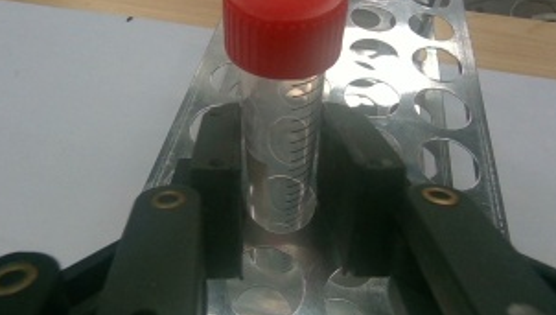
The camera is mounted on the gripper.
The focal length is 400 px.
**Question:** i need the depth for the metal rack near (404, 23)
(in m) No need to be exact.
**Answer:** 0.17 m

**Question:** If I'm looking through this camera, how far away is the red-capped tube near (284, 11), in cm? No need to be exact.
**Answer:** 6 cm

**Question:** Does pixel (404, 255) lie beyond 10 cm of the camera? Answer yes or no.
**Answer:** no

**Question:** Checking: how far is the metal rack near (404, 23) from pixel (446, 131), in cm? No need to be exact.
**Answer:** 6 cm

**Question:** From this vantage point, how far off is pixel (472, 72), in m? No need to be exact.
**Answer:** 0.15 m

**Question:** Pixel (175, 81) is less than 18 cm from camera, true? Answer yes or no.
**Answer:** no

